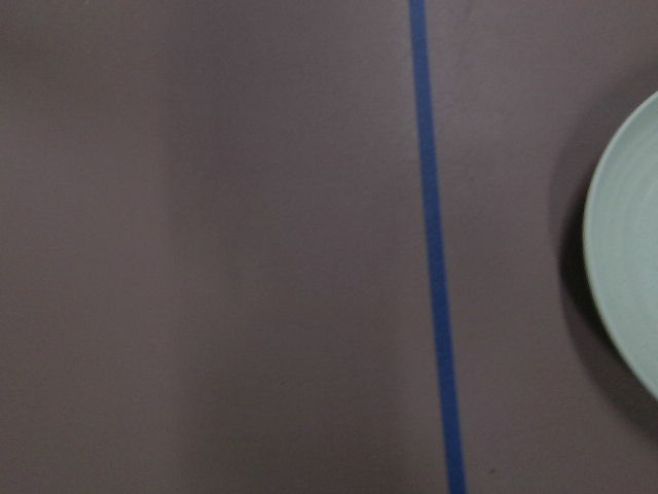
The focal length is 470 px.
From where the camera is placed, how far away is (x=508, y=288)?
0.278 m

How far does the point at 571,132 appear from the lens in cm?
28.4

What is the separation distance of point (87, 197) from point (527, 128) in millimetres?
285

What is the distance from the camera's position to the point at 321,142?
0.301m

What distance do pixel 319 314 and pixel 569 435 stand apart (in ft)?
0.517

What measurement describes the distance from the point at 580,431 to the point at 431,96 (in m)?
0.215

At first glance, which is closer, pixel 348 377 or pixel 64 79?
pixel 348 377

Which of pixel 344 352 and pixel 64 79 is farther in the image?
pixel 64 79

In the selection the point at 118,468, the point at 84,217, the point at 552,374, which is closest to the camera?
the point at 552,374

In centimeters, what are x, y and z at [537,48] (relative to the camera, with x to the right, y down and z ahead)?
(12.8, -12.1, 29.2)

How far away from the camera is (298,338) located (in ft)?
0.951

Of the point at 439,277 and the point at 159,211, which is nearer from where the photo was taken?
the point at 439,277

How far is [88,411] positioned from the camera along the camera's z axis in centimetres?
29.8

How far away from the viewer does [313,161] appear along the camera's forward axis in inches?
11.84

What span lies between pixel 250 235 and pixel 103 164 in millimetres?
113

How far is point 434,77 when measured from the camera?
0.296 meters

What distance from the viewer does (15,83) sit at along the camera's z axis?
0.332 m

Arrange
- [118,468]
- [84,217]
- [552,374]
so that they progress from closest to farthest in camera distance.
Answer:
1. [552,374]
2. [118,468]
3. [84,217]

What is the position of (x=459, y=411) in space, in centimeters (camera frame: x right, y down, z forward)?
(7.5, 9.6, 27.5)

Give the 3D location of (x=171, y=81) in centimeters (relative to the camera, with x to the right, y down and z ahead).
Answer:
(-10.6, -11.0, 31.9)

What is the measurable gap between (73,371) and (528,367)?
0.280 metres

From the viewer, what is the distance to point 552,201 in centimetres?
28.1

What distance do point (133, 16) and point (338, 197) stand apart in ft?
0.644
